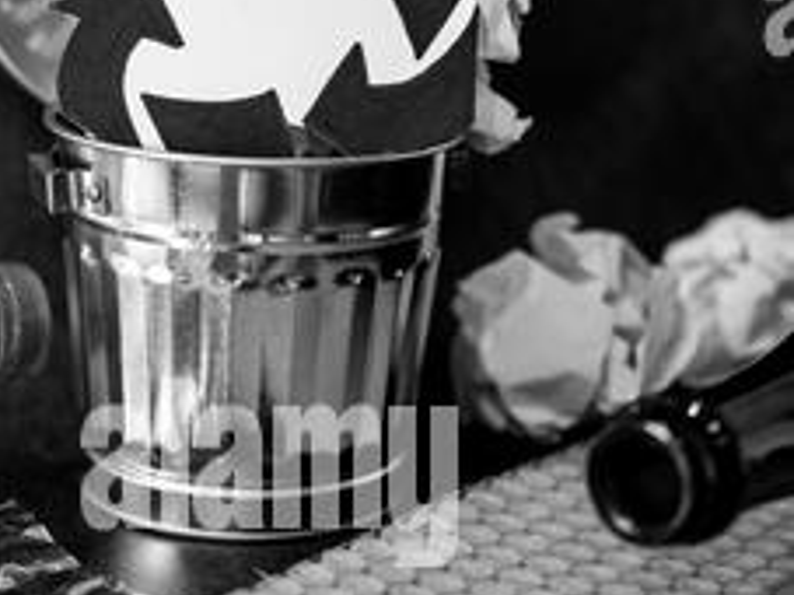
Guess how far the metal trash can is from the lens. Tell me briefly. Around 76.1 cm.
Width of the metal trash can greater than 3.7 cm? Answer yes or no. Yes
